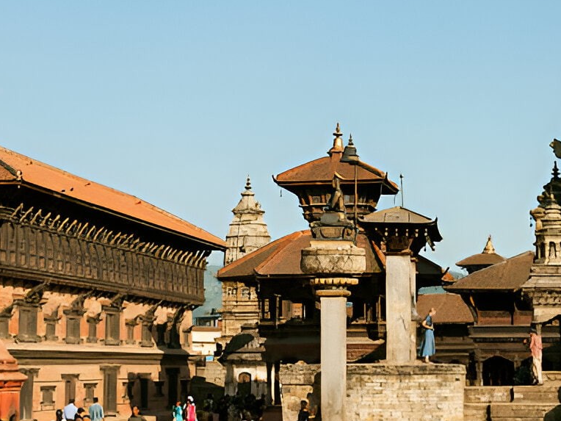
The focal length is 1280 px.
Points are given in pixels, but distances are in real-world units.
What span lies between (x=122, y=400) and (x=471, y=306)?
17122 millimetres

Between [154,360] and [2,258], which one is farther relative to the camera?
[154,360]

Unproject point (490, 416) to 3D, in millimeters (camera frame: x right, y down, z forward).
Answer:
(5846, 5715, 35389)

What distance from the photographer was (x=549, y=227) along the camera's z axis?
51.9 m

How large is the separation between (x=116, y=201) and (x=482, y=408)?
1198 inches

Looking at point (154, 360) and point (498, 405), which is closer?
point (498, 405)

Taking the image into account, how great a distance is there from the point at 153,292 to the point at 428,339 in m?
27.3

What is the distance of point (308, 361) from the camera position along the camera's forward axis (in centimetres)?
4746

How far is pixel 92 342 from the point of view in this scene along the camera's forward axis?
186 feet

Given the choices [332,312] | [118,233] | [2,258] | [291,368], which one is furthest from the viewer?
[118,233]

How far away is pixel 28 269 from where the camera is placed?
162 ft

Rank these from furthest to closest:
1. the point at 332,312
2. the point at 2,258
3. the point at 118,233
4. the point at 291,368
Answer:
the point at 118,233, the point at 2,258, the point at 291,368, the point at 332,312

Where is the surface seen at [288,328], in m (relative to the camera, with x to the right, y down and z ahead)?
(0.29, 4.43, 48.35)

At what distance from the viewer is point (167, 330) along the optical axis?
67539 mm

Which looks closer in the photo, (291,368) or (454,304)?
(291,368)

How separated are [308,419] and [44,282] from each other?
61.9ft

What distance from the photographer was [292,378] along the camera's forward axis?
38.0 metres

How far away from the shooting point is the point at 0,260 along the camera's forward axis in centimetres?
4739

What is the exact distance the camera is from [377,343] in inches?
1792

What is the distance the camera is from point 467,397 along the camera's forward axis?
3617 centimetres

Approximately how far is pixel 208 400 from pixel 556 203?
63.2ft

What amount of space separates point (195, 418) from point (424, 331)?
9911 mm

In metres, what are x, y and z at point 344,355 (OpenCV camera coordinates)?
(1.62, 3.65, 32.30)
